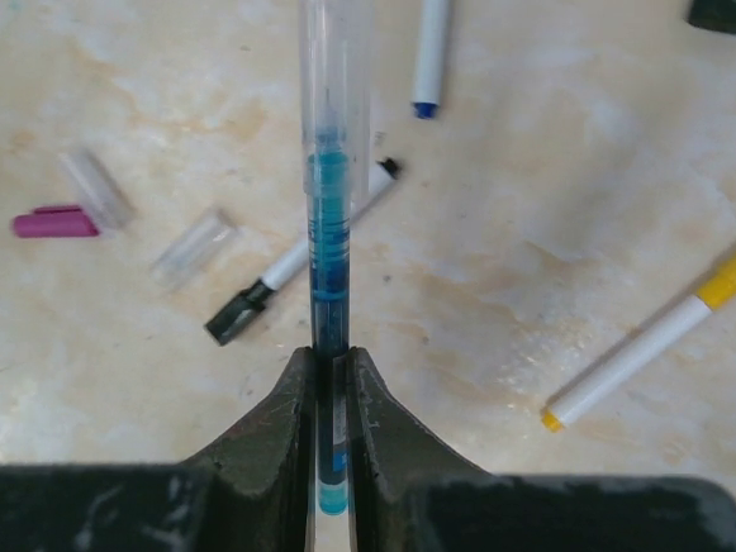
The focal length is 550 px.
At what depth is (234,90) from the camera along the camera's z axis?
0.750 feet

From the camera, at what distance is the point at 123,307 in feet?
0.816

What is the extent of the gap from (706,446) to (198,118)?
242 millimetres

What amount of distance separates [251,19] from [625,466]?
23.4 cm

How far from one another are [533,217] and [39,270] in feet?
0.738

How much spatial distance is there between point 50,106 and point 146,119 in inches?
1.95

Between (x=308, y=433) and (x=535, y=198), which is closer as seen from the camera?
(x=308, y=433)

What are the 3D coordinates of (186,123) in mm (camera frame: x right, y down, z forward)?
(-78, -66, 234)

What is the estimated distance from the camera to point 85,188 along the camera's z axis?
24.2cm

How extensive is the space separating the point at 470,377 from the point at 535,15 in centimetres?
14.1

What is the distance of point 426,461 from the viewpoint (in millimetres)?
76

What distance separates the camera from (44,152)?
0.811ft

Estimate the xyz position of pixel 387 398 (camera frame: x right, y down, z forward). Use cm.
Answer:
(0.4, 2.4, 10.6)

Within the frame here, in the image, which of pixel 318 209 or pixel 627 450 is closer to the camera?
pixel 318 209

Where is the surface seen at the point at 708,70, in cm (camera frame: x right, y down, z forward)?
(12.1, -7.3, 19.7)

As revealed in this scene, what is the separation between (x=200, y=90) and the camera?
0.231 m

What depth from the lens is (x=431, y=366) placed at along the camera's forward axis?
226mm

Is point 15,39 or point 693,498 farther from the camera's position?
point 15,39

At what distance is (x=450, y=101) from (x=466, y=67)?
0.014 m

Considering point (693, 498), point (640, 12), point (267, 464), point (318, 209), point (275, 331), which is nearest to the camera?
point (693, 498)

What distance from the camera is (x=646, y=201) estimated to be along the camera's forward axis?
20.5 centimetres

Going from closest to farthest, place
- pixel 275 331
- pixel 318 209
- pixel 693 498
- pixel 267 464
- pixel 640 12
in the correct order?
pixel 693 498 < pixel 267 464 < pixel 318 209 < pixel 640 12 < pixel 275 331

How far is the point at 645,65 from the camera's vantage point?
7.90 inches
